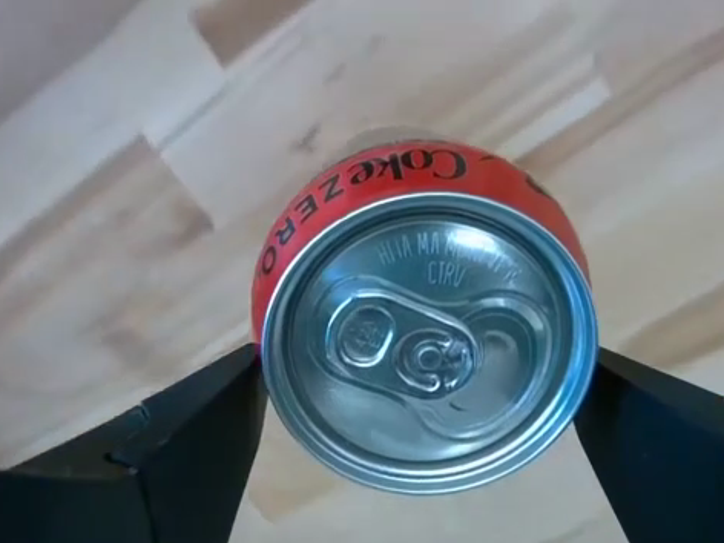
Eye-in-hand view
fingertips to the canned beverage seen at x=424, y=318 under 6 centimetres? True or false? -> True
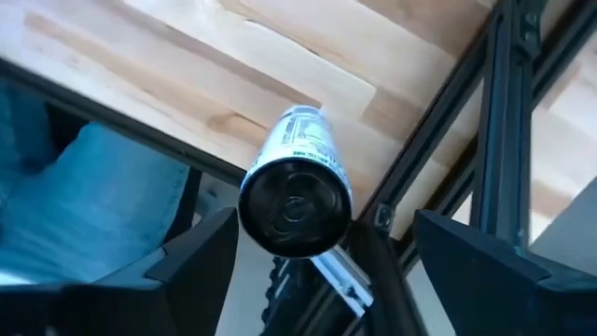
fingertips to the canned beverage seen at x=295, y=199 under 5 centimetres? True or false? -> True
